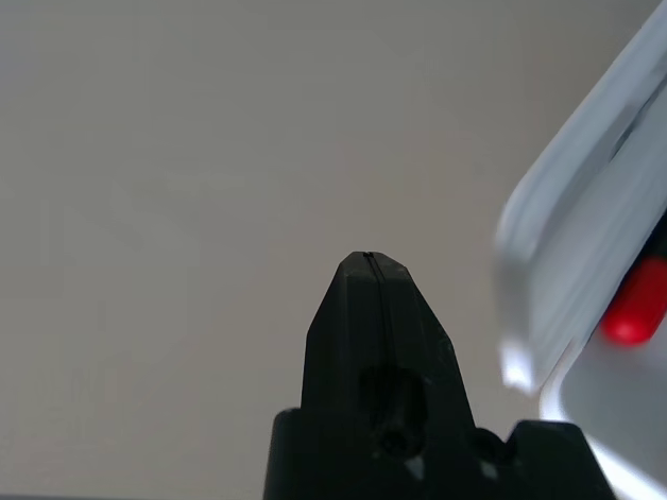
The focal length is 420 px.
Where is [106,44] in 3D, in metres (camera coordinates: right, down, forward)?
(-0.193, -0.176, 0.356)

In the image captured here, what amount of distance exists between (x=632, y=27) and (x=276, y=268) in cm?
24.8

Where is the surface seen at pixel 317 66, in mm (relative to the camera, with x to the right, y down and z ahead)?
(-11, -122, 278)

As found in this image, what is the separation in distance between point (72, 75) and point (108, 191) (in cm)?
15.5

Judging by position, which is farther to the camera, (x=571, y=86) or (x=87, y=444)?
(x=571, y=86)

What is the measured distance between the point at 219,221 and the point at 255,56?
0.476ft

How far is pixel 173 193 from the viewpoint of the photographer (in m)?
0.24

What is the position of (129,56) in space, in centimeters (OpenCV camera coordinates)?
(-16.5, -15.6, 33.7)

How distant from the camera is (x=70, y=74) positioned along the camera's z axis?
0.34 metres

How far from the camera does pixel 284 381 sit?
170mm

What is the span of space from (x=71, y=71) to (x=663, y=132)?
401mm

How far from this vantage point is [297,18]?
316mm

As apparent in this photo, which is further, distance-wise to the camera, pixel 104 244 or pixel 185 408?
pixel 104 244

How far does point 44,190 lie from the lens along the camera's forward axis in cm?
26.7

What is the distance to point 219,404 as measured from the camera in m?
0.17

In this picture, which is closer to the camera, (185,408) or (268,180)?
(185,408)

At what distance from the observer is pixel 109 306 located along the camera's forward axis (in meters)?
0.21

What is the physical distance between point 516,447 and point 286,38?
0.31 m

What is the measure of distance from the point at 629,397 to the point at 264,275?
0.15 m

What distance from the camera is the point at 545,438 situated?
0.06 meters

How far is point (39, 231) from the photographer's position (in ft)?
0.81
